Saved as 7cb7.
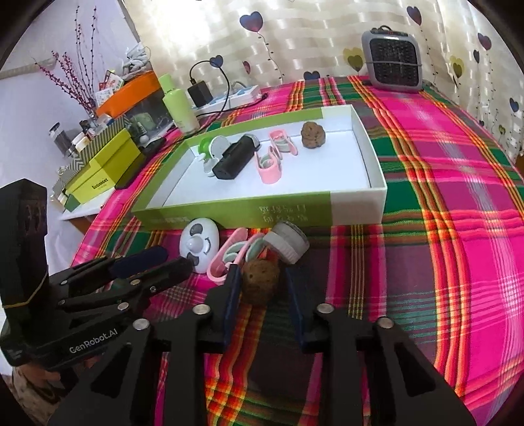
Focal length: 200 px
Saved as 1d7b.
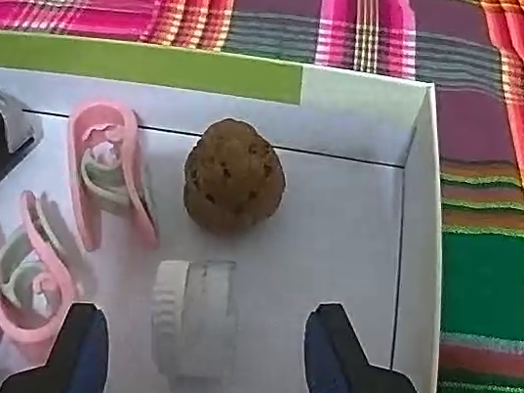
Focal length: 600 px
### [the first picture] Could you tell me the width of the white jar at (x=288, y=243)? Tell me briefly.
Around 2.6 cm across.

